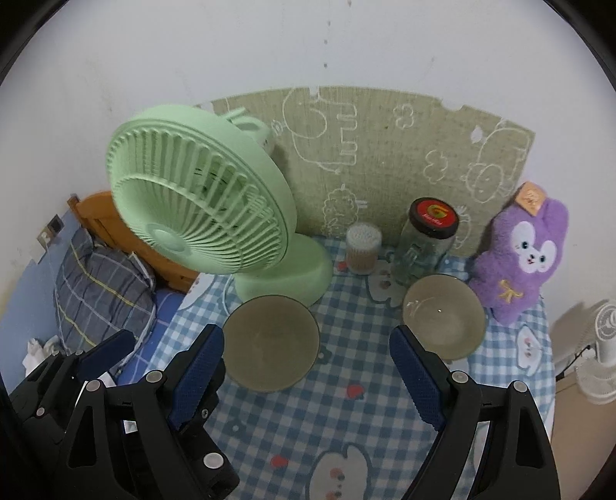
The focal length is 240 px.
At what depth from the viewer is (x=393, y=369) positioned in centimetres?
29.0

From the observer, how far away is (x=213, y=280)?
1.391 feet

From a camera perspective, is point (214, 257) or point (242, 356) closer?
point (214, 257)

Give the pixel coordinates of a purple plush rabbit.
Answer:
[520, 262]

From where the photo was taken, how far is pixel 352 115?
26.8 centimetres

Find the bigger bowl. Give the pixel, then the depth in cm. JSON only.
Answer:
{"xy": [270, 343], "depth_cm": 30.9}

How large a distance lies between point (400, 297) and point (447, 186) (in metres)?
0.192

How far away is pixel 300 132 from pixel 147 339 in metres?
0.803

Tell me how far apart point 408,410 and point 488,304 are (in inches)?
8.27

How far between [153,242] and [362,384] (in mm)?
307

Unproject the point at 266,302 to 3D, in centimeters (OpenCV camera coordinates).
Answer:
(-5.3, 5.1, 30.9)

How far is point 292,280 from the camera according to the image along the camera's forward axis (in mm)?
381

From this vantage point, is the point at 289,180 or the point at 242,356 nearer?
the point at 242,356

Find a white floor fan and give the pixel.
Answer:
[601, 346]

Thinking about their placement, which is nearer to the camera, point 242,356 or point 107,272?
point 242,356

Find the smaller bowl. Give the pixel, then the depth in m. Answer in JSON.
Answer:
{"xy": [444, 316], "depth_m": 0.296}

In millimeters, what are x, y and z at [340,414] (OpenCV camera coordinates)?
(44, 195, 261)

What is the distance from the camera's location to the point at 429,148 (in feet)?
0.874

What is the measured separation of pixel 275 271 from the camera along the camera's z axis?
1.285 ft

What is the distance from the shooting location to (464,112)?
206mm

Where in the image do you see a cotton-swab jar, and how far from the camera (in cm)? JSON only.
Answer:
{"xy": [363, 249], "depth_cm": 34.9}

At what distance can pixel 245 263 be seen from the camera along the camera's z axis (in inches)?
8.45

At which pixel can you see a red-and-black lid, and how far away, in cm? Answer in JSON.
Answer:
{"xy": [435, 217], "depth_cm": 27.1}
